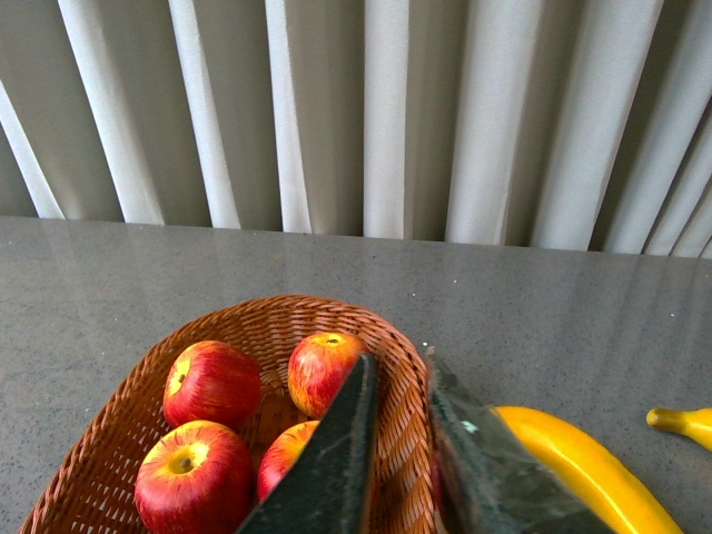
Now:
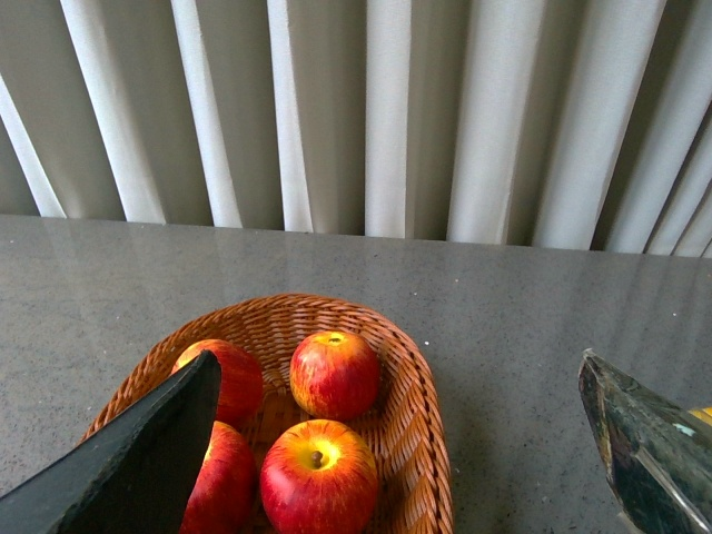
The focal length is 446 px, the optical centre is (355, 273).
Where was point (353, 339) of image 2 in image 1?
[351, 340]
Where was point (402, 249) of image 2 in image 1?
[400, 250]
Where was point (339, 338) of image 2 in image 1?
[337, 339]
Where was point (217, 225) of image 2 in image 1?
[216, 226]
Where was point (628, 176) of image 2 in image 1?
[625, 177]
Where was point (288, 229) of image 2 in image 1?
[287, 230]
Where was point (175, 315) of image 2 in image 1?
[173, 316]
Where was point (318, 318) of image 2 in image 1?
[316, 319]
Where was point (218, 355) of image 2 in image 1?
[216, 356]
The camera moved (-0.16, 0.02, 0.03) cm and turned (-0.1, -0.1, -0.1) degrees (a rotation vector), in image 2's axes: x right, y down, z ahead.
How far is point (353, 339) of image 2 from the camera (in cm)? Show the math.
Match in image 1: (351, 340)
Lens distortion: small
With the camera's turn undone = (351, 340) rotated by (0.1, 0.1, 0.1) degrees = (352, 339)
Parallax in x = 352 - 353 = -1 px, too small to triangulate
Depth ~ 36.4 cm
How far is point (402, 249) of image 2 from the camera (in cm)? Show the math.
Match in image 1: (400, 250)
Lens distortion: small
With the camera's turn undone = (400, 250) rotated by (0.1, 0.1, 0.1) degrees = (401, 249)
Parallax in x = 401 - 402 = -1 px, too small to triangulate
Depth ~ 67.2 cm
